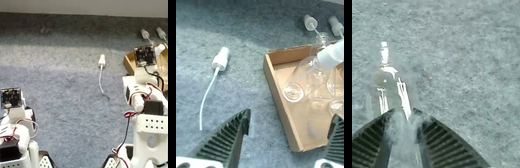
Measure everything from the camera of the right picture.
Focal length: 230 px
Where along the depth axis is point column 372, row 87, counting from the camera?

0.199 m

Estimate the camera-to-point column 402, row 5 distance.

0.225 m

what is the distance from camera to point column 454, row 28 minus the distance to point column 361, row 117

0.031 m

